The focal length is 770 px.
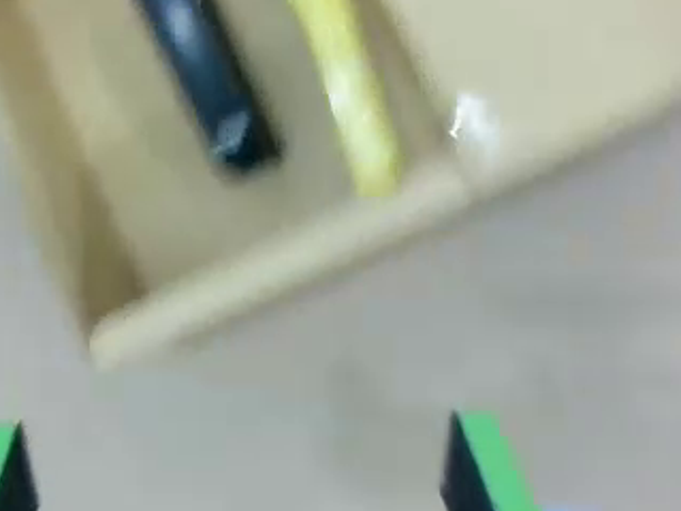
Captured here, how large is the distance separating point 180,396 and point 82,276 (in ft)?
0.312

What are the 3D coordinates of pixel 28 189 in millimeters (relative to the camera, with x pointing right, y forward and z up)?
(-142, 333, 30)

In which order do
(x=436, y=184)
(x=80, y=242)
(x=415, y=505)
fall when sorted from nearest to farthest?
(x=436, y=184) < (x=80, y=242) < (x=415, y=505)

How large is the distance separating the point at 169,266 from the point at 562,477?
0.763 ft

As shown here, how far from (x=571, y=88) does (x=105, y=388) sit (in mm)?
284

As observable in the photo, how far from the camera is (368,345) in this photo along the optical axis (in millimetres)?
388

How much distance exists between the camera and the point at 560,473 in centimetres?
37.7

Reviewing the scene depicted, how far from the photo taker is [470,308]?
38.1 cm

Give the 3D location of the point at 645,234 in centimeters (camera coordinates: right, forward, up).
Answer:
(15.4, 36.9, 0.9)

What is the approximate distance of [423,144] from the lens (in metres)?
0.383

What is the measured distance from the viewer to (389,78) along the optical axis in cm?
38.3

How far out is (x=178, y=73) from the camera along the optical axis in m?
0.352

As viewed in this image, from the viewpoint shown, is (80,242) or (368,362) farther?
(368,362)

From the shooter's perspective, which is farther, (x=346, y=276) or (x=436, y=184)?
(x=346, y=276)

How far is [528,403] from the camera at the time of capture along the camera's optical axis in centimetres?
37.9

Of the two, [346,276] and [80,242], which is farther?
[346,276]

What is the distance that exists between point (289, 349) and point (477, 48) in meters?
0.182

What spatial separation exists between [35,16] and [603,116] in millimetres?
311

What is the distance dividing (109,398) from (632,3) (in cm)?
32.6

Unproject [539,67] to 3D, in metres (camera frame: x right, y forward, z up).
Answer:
(0.079, 0.291, 0.072)

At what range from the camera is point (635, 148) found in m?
0.369

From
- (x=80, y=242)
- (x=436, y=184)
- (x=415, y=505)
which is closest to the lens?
(x=436, y=184)

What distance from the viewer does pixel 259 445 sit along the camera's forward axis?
0.397m
